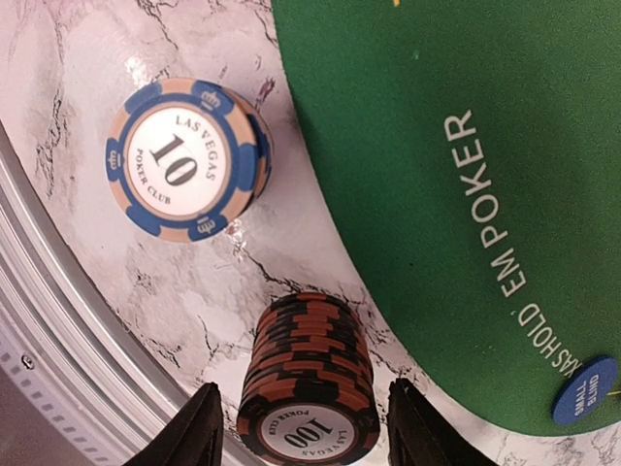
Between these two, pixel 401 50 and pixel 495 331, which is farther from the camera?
pixel 495 331

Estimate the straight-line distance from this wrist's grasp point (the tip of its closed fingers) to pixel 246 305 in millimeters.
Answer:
41

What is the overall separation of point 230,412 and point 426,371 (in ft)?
0.290

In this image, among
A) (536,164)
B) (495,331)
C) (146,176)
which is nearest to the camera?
(146,176)

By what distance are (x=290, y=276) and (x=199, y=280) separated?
0.033 m

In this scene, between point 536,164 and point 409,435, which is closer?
point 409,435

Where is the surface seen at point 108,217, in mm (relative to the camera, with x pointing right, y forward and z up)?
(-72, 110, 5)

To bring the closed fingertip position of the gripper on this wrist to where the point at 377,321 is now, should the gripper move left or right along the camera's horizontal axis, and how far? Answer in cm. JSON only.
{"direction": "right", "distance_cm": 2.6}

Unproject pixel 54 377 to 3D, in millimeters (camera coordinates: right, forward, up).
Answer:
(-143, 143, -85)

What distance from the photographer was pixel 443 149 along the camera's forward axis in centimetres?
9.5

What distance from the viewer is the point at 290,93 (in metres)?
0.093

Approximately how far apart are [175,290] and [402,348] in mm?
90

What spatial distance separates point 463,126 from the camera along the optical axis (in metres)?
0.093

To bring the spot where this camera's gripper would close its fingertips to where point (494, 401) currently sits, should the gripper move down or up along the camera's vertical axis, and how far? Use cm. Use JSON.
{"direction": "down", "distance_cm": 3.0}

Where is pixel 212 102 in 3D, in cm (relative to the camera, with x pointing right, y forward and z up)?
(-2.0, 6.8, 2.8)

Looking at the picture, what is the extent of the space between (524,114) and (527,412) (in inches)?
5.79

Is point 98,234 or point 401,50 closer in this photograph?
point 401,50

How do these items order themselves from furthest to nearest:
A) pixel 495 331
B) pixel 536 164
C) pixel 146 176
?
pixel 495 331
pixel 536 164
pixel 146 176

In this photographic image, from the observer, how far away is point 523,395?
0.415 feet

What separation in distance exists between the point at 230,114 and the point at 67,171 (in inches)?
3.27

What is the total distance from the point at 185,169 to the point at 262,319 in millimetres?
63

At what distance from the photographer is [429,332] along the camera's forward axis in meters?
0.116

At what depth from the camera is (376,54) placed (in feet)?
0.289

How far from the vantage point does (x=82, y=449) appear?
16.6cm

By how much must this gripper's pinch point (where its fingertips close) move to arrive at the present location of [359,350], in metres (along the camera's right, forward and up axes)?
(0.016, 0.002, 0.016)

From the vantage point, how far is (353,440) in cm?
7.7

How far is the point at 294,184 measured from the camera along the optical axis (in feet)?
0.339
